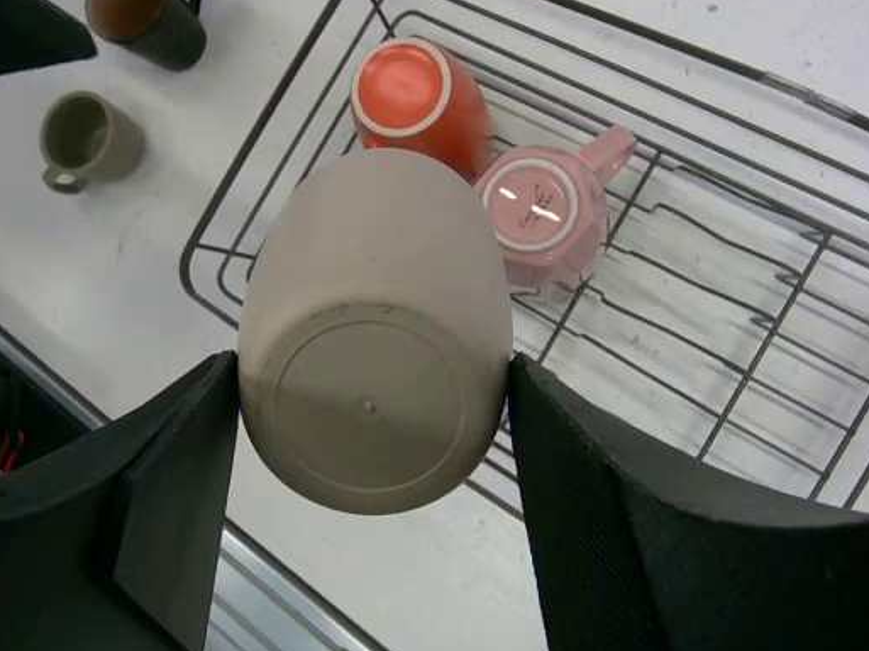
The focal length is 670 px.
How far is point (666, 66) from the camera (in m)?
0.456
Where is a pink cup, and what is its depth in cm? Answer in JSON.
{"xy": [544, 197], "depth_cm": 33.3}
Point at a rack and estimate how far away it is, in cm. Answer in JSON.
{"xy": [737, 324], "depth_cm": 42.4}
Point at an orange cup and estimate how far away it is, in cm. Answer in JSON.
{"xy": [417, 100], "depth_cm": 36.4}
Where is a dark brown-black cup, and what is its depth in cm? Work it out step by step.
Location: (134, 5)
Edge pixels: (85, 5), (198, 8)
Size in the image = √((198 - 85)² + (8 - 5)²) = 113 px
Real size ≈ 8.4 cm
Distance = focal length · real size / size in the image = 670 · 8.4 / 113 = 49.8 cm
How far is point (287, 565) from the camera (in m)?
0.479
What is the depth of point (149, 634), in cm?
8.3
